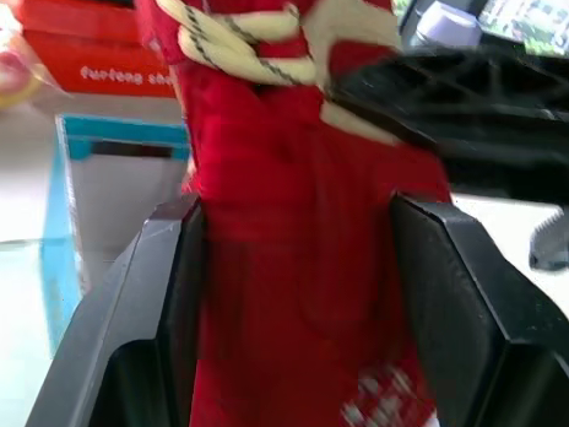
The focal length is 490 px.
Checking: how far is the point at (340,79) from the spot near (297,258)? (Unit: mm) They're about 41 millimetres apart.
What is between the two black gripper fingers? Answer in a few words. a red fabric item
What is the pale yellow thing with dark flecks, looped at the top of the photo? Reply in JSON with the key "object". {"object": "cord"}
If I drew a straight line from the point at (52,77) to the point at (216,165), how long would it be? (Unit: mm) I'd say 278 millimetres.
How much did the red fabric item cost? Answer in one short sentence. The photo can't show what the red fabric item cost.
